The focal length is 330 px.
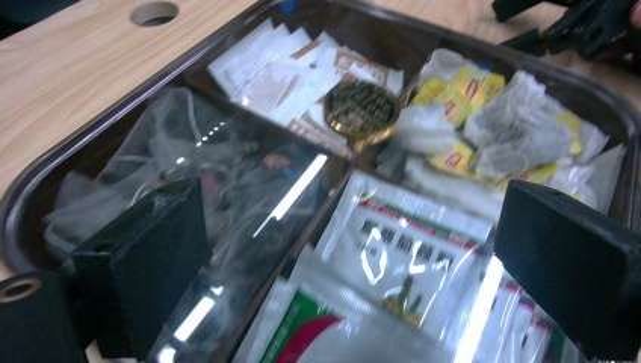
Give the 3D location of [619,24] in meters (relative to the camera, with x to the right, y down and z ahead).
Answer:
(0.209, -0.110, 0.229)

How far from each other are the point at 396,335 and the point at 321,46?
0.732ft

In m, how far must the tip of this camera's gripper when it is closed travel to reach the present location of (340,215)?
0.053

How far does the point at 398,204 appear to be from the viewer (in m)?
0.159

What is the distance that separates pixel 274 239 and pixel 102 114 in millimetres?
117

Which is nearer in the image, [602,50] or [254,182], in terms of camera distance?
[254,182]

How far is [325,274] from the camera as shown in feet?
0.439

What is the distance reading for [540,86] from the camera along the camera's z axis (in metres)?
0.191

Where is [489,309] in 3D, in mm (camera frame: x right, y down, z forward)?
(73, 55, 141)

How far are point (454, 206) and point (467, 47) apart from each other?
0.124 m

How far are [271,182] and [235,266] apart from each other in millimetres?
48

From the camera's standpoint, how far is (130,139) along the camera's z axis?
182 millimetres

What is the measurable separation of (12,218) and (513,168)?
0.239 metres

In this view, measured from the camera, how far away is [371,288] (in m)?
0.145

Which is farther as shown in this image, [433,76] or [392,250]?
[433,76]

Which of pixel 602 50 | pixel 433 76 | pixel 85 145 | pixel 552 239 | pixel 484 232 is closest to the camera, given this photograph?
pixel 552 239

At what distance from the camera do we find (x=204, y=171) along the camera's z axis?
0.534 ft

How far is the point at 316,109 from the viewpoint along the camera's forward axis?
211 mm

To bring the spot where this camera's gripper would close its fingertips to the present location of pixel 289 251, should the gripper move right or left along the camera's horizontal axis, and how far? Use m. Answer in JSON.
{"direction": "left", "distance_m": 0.023}

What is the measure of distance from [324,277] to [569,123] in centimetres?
17.7

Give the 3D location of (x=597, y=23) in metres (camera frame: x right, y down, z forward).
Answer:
(0.197, -0.113, 0.232)

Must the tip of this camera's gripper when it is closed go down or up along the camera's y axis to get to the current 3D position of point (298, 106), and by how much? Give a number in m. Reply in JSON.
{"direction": "up", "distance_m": 0.056}

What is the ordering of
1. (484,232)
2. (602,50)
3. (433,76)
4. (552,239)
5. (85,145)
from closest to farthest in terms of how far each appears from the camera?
(552,239) → (484,232) → (85,145) → (433,76) → (602,50)

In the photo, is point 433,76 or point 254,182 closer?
point 254,182

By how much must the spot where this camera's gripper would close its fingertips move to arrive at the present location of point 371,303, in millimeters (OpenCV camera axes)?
(10, 40, 13)

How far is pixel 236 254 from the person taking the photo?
0.148 m

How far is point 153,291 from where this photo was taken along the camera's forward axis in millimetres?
69
